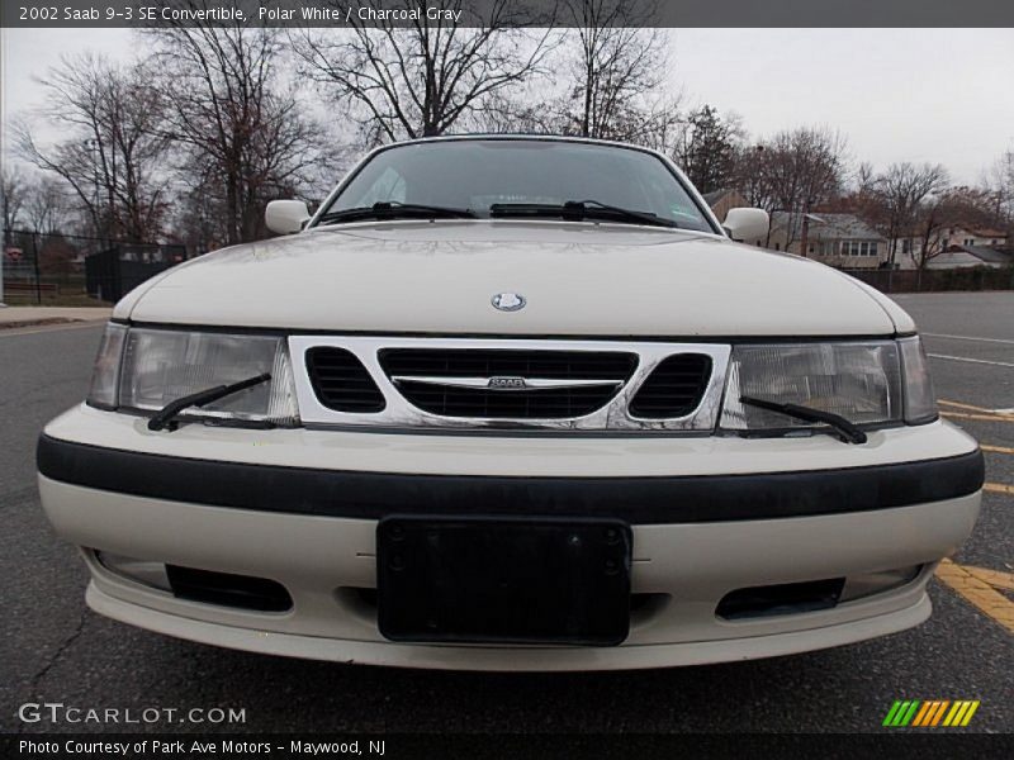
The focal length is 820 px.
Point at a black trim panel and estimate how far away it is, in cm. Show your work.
Position in the image: (512, 492)
Edge pixels: (43, 473), (981, 485)
Size in pixels = √((981 − 43)² + (485 − 473)²) = 938 px
True size ≈ 143.3 cm
Depth = focal length × true size / size in pixels = 820 × 143.3 / 938 = 125.3 cm
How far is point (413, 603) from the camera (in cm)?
123.6
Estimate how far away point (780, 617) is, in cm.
134.2
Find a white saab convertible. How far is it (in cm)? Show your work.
Position in the image: (513, 428)
Edge pixels: (51, 422), (976, 447)
Size in pixels = √((976 − 51)² + (447 − 422)²) = 925 px
True size ≈ 151.6 cm
Depth = focal length × true size / size in pixels = 820 × 151.6 / 925 = 134.4 cm
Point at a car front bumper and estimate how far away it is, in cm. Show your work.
Position in the image: (553, 476)
Edge pixels: (52, 521), (965, 533)
Size in pixels = √((965 − 52)² + (533 − 521)²) = 913 px
True size ≈ 143.0 cm
Depth = focal length × true size / size in pixels = 820 × 143.0 / 913 = 128.4 cm
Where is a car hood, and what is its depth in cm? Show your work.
Position in the image: (521, 265)
Edge pixels: (134, 290), (908, 322)
Size in pixels = √((908 − 134)² + (322 − 290)²) = 775 px
True size ≈ 137.7 cm
Depth = focal length × true size / size in pixels = 820 × 137.7 / 775 = 145.7 cm
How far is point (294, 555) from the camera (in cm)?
126.3
